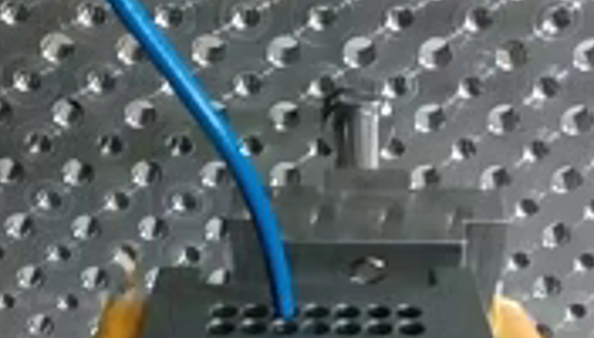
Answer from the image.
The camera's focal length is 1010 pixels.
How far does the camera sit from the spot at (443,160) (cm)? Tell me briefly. Close to 29.0 centimeters.
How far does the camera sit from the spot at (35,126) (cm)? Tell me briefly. Close to 28.9 centimeters.
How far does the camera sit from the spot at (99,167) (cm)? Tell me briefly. Close to 29.6 centimeters.
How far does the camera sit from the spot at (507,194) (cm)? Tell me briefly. Close to 29.6 centimeters.
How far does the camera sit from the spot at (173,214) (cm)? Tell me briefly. Close to 30.5 centimeters.
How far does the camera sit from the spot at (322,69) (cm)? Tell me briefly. Close to 27.5 centimeters.
